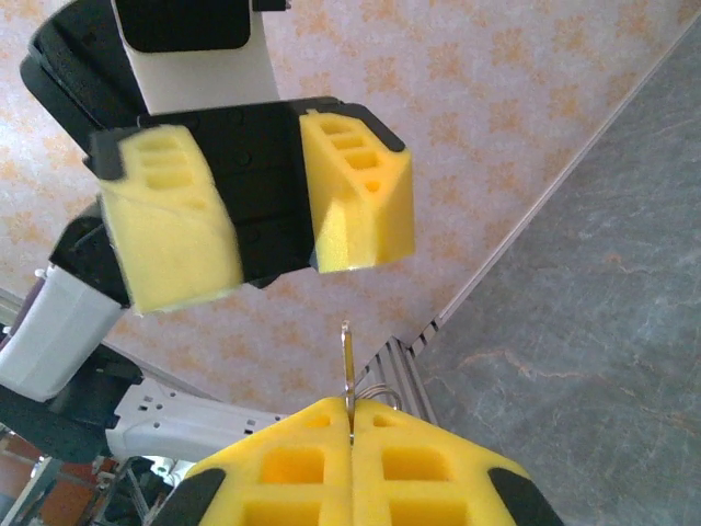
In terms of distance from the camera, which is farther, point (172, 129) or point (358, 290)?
point (358, 290)

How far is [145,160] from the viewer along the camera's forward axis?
4.45 inches

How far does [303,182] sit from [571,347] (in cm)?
37.2

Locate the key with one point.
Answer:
(347, 363)

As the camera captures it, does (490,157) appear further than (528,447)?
Yes

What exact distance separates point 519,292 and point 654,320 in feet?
0.590

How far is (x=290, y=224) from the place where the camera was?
17.6 centimetres

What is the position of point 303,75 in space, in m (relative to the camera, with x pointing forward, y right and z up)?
(0.608, -0.073, 0.262)

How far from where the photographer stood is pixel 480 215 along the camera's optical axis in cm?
70.1

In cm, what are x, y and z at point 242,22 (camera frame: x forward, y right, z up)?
(14.9, -3.9, 8.3)

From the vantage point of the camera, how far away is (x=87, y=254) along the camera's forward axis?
256 millimetres

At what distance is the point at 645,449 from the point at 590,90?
21.28 inches

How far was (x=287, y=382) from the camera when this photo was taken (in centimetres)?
77.7

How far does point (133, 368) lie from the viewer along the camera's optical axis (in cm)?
42.8

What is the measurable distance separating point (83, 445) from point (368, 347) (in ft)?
1.526

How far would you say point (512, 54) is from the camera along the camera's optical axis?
62.3cm

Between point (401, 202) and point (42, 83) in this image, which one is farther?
point (42, 83)

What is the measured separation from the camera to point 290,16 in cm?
58.2
